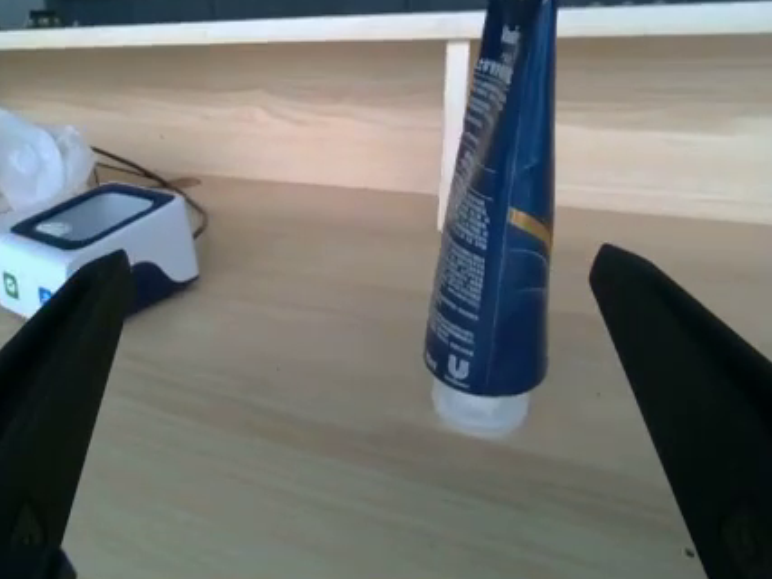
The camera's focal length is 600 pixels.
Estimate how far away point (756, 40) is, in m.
0.421
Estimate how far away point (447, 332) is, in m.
0.254
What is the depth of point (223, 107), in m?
0.675
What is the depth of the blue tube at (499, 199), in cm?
23.3
